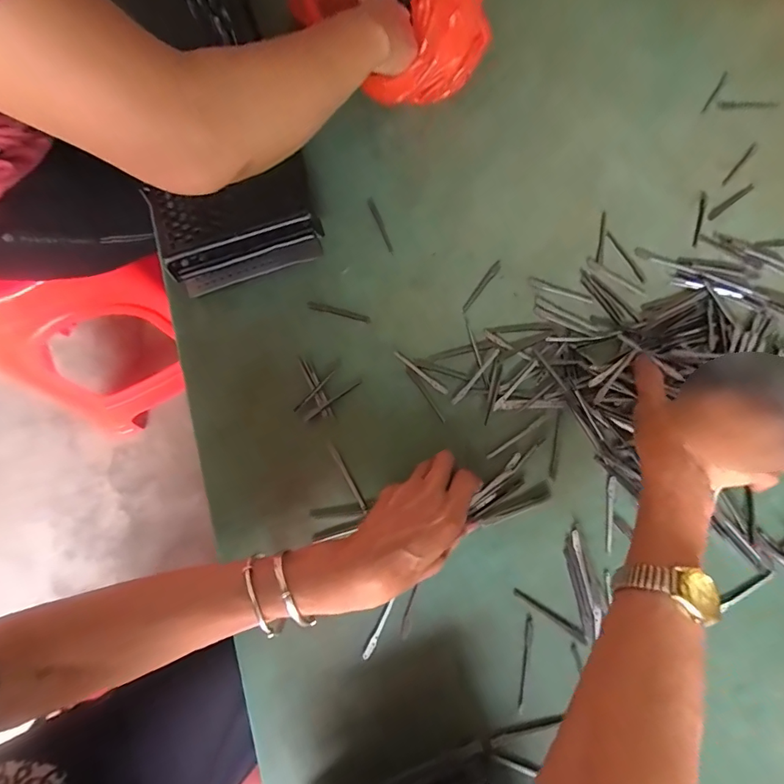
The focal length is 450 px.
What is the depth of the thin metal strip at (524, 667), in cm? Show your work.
Opposite edges: (529, 612), (520, 711)
Real size ≈ 8.1 cm
Size in the image = √((529 - 520)² + (711 - 612)²) = 99 px
Distance from the camera = focal length · real size / size in the image = 450 · 8.1 / 99 = 36.8 cm
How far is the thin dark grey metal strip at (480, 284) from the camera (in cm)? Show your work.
Opposite edges: (500, 260), (462, 311)
Real size ≈ 6.5 cm
Size in the image = √((500 - 462)² + (311 - 260)²) = 64 px
Distance from the camera = focal length · real size / size in the image = 450 · 6.5 / 64 = 45.7 cm
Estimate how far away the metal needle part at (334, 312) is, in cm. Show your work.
Opposite edges: (306, 304), (370, 319)
Real size ≈ 6.6 cm
Size in the image = √((370 - 306)² + (319 - 304)²) = 66 px
Distance from the camera = focal length · real size / size in the image = 450 · 6.6 / 66 = 45.0 cm
